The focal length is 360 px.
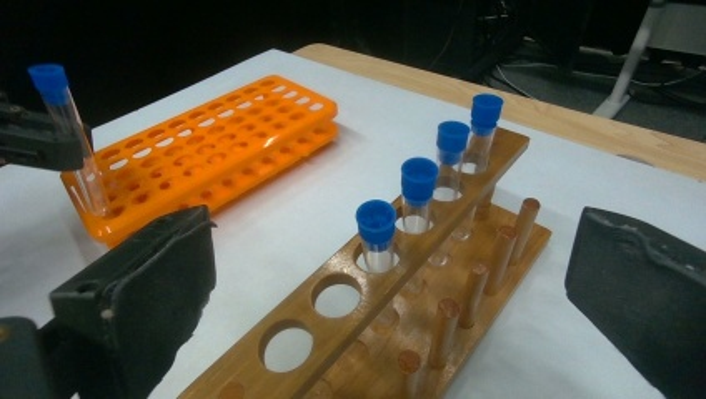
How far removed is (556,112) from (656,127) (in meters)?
1.33

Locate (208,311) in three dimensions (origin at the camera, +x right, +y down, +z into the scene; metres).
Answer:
(-0.104, 0.082, 0.262)

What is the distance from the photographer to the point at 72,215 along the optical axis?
35.8 centimetres

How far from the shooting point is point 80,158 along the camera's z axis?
0.768 feet

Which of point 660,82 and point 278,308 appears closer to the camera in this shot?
point 278,308

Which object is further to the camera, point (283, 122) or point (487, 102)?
point (283, 122)

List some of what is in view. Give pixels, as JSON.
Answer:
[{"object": "wooden rack", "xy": [465, 275]}]

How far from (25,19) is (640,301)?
3.337 feet

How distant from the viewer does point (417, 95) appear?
462mm

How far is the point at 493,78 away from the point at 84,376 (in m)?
1.99

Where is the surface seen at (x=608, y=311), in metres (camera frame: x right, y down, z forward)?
(0.055, 0.024, 0.077)

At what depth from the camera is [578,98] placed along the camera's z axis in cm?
159.6

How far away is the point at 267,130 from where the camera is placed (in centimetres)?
34.7

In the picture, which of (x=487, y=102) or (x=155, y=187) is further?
(x=155, y=187)

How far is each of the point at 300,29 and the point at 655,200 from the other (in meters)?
1.40

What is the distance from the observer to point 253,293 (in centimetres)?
27.1

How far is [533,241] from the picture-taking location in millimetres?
260

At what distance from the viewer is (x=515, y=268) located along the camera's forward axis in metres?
0.25
